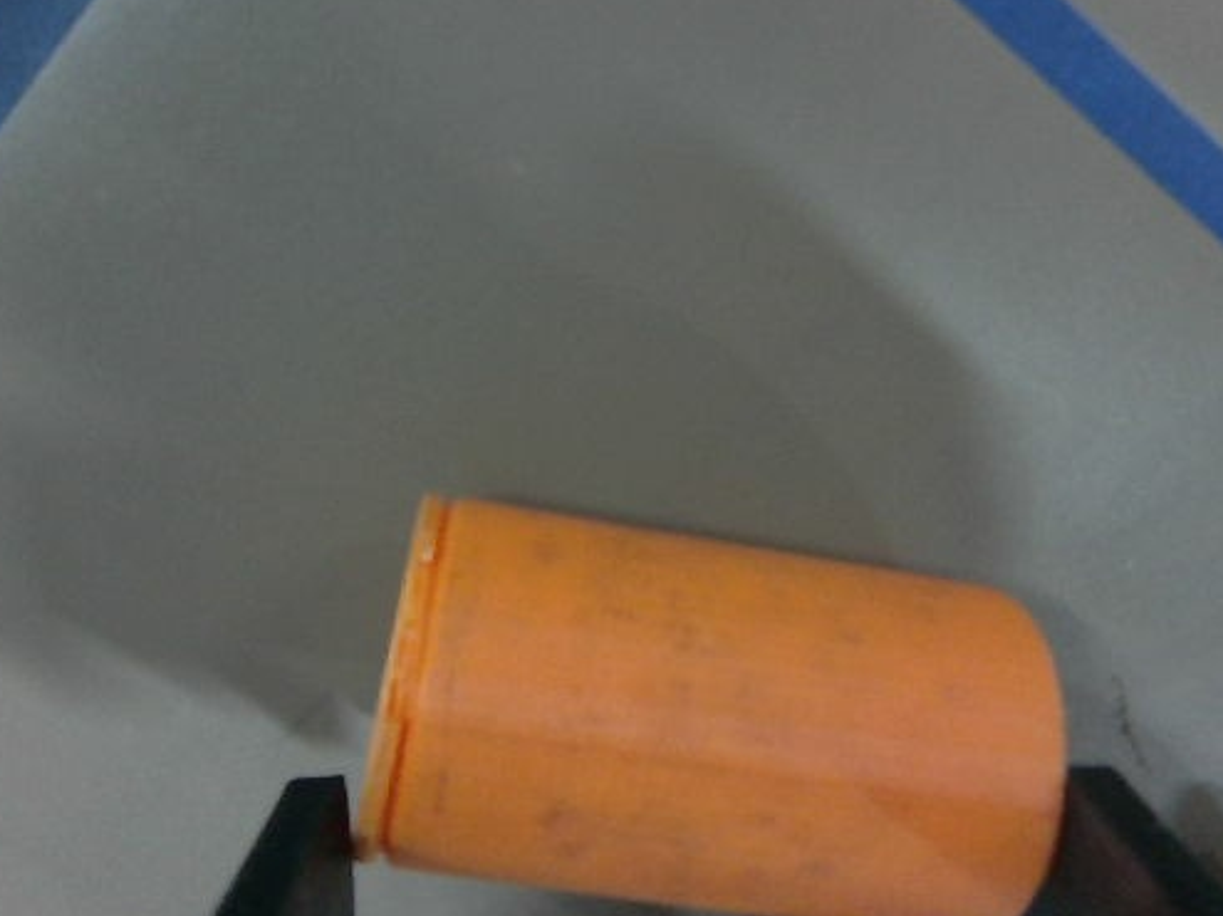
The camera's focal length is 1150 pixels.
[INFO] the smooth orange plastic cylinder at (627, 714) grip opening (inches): 1.8
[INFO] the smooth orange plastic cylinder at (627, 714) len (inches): 3.2
